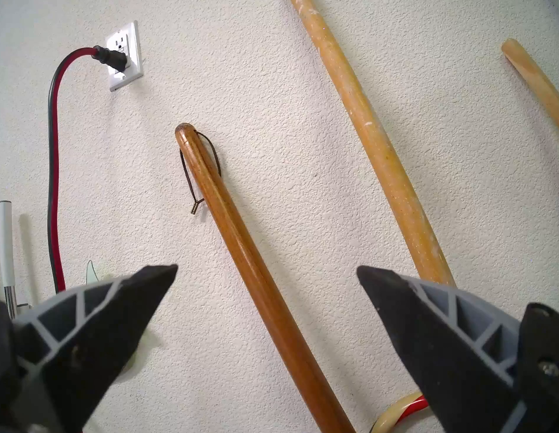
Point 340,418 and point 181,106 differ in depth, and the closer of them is point 340,418.
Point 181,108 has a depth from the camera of 39.8 centimetres.
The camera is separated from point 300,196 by 36.0 centimetres.
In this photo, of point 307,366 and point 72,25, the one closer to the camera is point 307,366.
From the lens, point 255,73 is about 37.3 centimetres away.
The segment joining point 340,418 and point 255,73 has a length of 42.2 centimetres.
